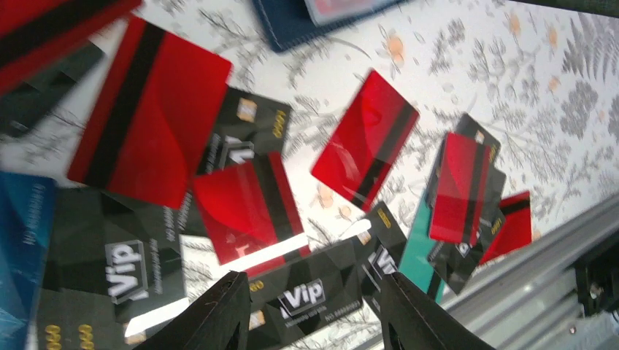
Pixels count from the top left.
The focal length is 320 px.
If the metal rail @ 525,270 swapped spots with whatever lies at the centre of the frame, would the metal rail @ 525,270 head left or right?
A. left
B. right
A. left

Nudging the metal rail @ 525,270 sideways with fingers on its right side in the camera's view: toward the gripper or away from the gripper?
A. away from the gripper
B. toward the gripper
B. toward the gripper

